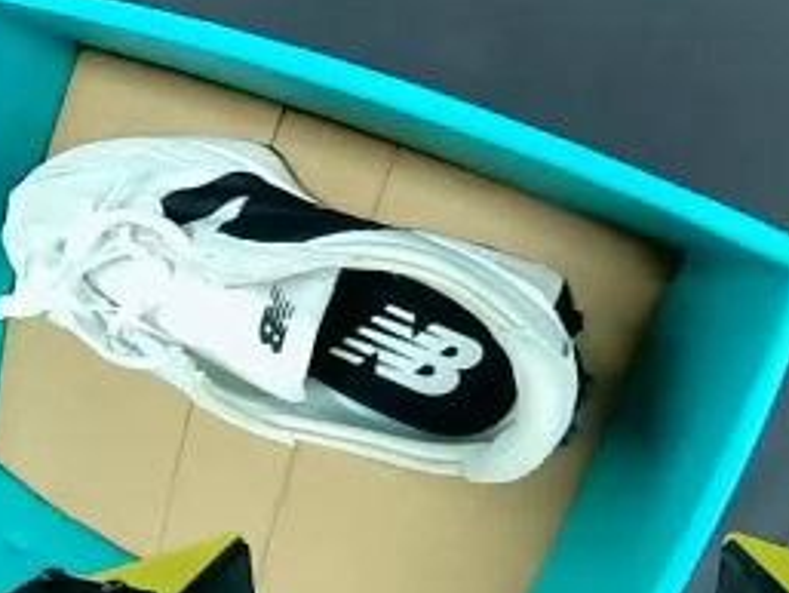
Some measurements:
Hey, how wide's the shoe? Roughly 0.086 m.
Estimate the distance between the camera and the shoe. Roughly 0.222 m.
